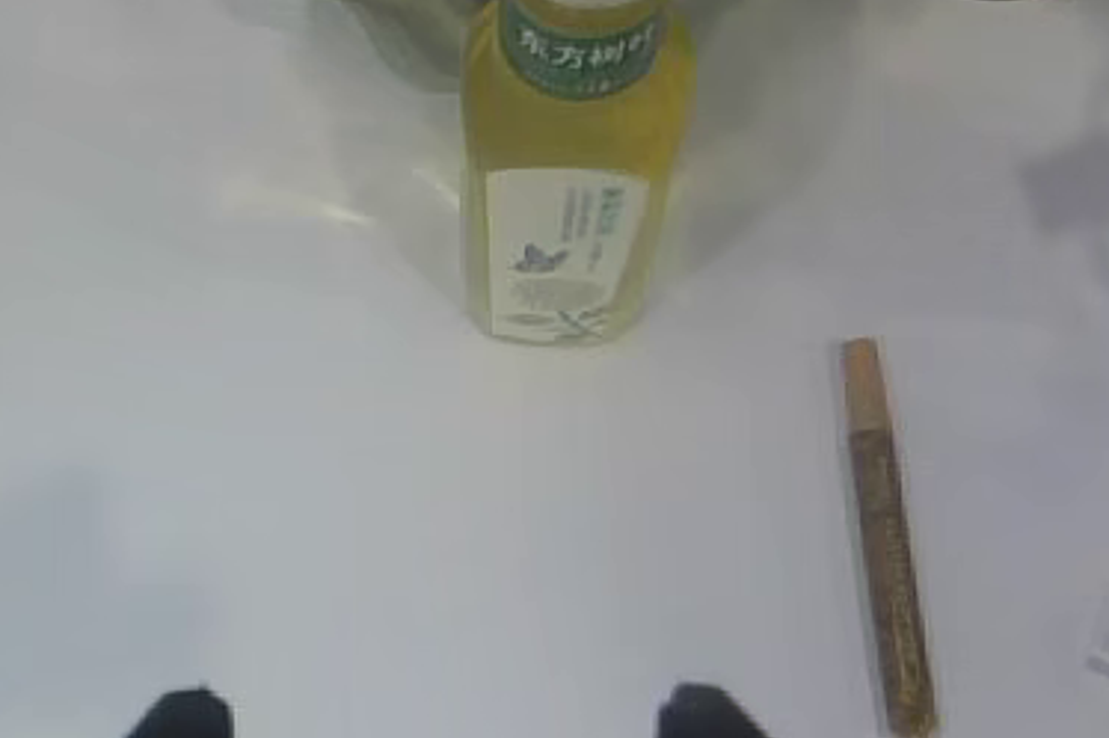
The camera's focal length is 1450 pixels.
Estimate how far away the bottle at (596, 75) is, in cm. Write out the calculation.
True span ~ 5.9 cm
Edges: (464, 75), (692, 75)
Span in the image = 692 - 464 = 228 px
Distance from the camera = focal length * true span / span in the image = 1450 * 5.9 / 228 = 37.5 cm
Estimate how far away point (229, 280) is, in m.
0.511
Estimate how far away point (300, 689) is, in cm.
46.1
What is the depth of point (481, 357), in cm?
49.7
